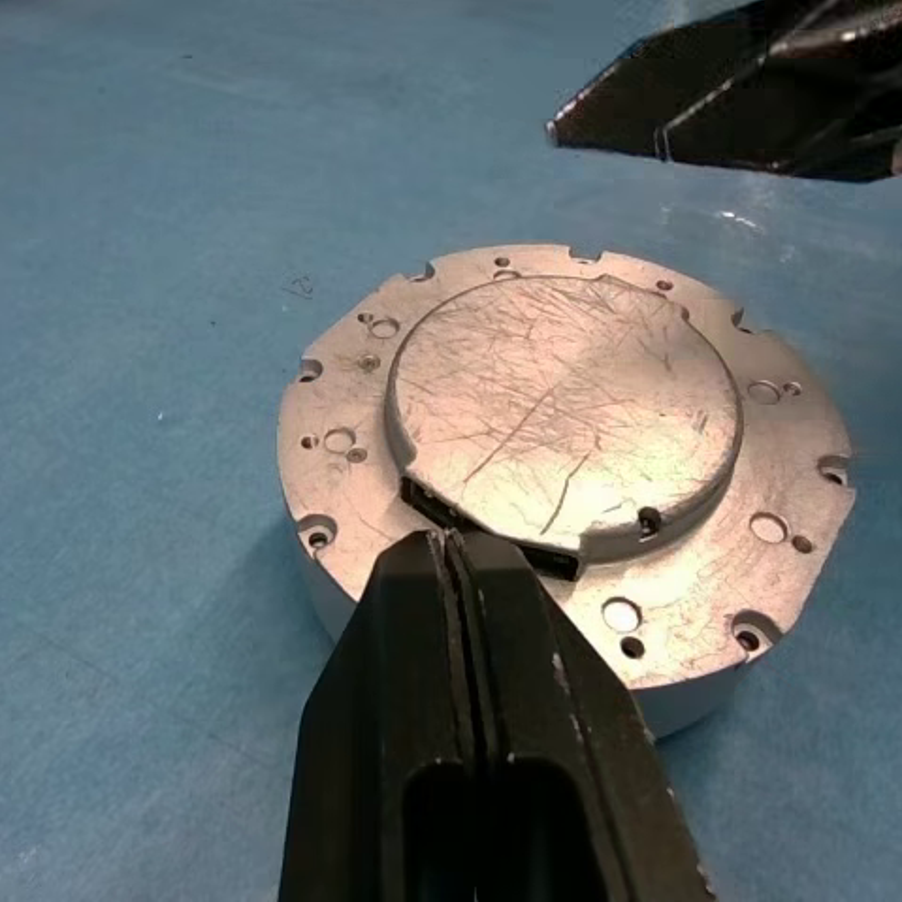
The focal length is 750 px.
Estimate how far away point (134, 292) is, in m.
0.225
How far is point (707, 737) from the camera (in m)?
0.132
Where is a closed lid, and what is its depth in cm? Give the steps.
Position in the image: (560, 402)
Endpoints: (405, 342), (721, 489)
Size in the image = √((721 - 405)² + (489 - 342)²) = 349 px
Actual size ≈ 5.5 cm
Depth = focal length × actual size / size in the image = 750 × 5.5 / 349 = 11.8 cm
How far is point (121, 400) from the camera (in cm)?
19.3
